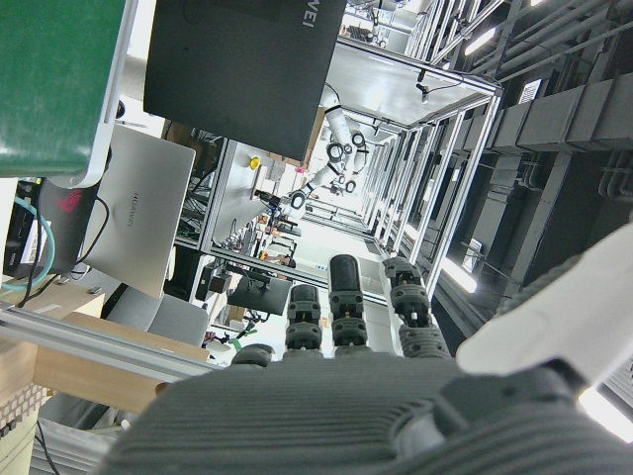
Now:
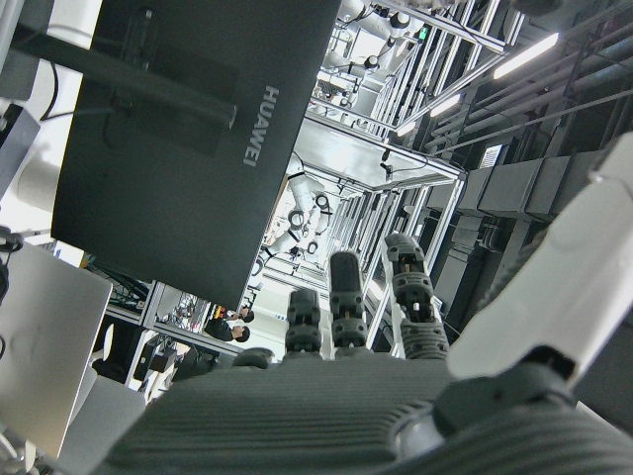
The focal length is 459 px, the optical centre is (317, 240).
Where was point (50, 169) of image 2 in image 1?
[137, 62]
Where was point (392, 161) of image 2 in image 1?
[427, 82]
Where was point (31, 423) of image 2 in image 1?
[135, 275]
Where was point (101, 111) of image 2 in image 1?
out of view
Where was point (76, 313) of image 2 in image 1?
[166, 179]
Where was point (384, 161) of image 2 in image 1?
[420, 82]
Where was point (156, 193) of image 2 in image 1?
[229, 60]
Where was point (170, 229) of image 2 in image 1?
[242, 91]
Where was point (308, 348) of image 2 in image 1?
on the gripper
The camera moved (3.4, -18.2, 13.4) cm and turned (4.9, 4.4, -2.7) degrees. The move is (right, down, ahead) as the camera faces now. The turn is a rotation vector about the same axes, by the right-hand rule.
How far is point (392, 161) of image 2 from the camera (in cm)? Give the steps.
Match in image 1: (427, 82)
Lens distortion: small
Corrected for the turn = (427, 82) rotated by (-4.9, -4.4, 2.7) degrees = (394, 131)
Shift in y = 131 - 161 = -30 px
Pixels from centre = 131 - 240 = -109 px
Depth = (focal length · move down - pixels from centre · move ahead) / shift = (459 · (-18.2) - (-109) · 13.4) / (-30) = (-8353.8 - (-1460.6)) / (-30) = -6893.2 / (-30) = 229.8 cm
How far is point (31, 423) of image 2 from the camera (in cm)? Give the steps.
Match in image 1: (135, 275)
Lens distortion: small
Corrected for the turn = (135, 275) rotated by (-4.9, -4.4, 2.7) degrees = (88, 307)
Shift in y = 307 - 423 = -116 px
Pixels from centre = 307 - 240 = 67 px
Depth = (focal length · move down - pixels from centre · move ahead) / shift = (459 · (-18.2) - 67 · 13.4) / (-116) = (-8353.8 - 897.8) / (-116) = -9251.6 / (-116) = 79.8 cm
